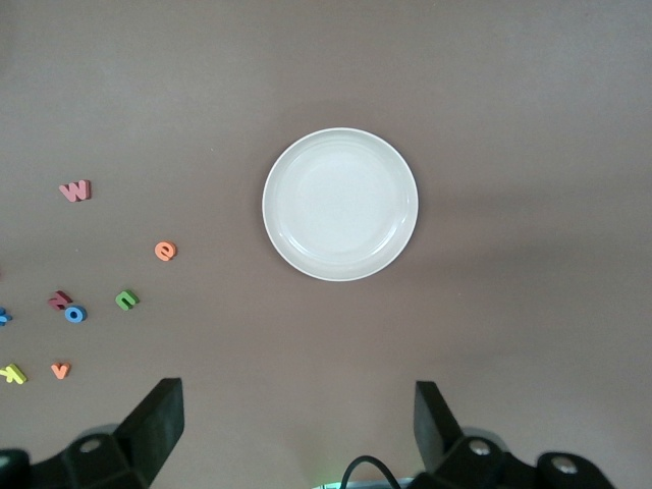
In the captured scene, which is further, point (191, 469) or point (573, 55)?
point (191, 469)

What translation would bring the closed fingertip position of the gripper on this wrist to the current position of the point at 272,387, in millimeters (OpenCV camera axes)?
(-76, 159, 443)

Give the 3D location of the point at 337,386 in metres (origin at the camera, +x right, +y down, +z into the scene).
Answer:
(0.014, 0.216, 0.606)

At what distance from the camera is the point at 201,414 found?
622 mm

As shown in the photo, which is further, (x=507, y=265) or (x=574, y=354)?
(x=574, y=354)

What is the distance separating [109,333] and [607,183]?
729 millimetres

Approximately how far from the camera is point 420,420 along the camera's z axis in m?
0.141

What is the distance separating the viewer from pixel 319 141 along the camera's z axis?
0.490 m

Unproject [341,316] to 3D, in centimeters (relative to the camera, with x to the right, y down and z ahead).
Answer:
(1.9, 10.2, 57.2)

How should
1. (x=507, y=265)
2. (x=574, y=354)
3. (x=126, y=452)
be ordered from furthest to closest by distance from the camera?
(x=574, y=354), (x=507, y=265), (x=126, y=452)

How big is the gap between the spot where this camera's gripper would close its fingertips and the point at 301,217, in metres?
0.375

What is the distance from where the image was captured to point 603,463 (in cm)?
64.4

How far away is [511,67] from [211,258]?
0.457m

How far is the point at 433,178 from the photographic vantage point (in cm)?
51.5

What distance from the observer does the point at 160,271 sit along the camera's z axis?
55.2 centimetres

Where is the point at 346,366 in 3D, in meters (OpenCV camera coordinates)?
(0.028, 0.182, 0.596)

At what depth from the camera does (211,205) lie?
52.5 cm

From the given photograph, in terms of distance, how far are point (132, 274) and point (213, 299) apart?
0.117 m

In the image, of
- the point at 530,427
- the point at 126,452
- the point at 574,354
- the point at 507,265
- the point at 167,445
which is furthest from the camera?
the point at 530,427

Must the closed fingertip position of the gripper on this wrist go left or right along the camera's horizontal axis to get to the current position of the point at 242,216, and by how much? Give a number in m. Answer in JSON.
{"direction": "left", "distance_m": 0.104}

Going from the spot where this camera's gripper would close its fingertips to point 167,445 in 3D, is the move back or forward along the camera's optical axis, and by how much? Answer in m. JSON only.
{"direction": "back", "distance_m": 0.028}

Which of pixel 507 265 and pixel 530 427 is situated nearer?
pixel 507 265

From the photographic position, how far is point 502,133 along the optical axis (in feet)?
1.635

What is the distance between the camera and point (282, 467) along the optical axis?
0.653m

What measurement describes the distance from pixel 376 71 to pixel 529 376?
1.630ft

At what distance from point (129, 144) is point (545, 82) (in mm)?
527

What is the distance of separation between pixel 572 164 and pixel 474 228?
14.7 centimetres
